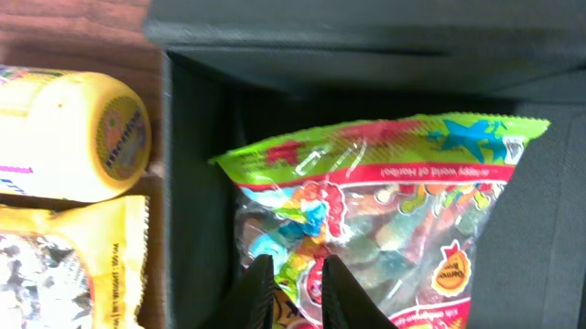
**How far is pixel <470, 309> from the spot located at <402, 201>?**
approx 0.086 m

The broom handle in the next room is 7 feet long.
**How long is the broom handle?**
The broom handle is 7 feet long.

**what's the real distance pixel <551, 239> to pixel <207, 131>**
Straight line: 0.182 m.

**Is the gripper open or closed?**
The two dark fingertips at the bottom look slightly open, with a narrow gap between them.

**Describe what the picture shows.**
A colourful plastic packet with red, green and yellow markings lies in a black box above two dark gripper fingertips, with a yellow and white container and another packet on a brown surface to the left.

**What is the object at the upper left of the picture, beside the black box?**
A yellow and white rounded container

